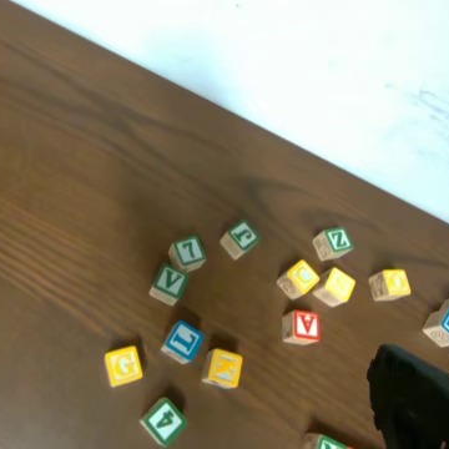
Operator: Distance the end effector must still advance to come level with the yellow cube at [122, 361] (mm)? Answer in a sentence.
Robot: To be level with the yellow cube at [122, 361], the gripper must still advance 215 mm.
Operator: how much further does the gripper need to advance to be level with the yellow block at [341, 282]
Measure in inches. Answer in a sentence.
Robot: Ignoring sideways offset, the yellow block at [341, 282] is ahead of the fingertips along the gripper's axis by 12.3 in.
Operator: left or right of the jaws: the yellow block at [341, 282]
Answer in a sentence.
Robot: To grasp the yellow block at [341, 282], the jaws have to slide right.
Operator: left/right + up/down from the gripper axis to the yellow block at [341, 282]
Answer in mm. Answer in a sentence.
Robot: It's 192 mm to the right and 188 mm down in the gripper's frame.
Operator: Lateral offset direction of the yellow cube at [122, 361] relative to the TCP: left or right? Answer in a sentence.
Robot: The yellow cube at [122, 361] is positioned to the gripper's left.
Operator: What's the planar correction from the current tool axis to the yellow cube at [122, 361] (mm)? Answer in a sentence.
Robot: It's 45 mm to the left and 211 mm down in the gripper's frame.
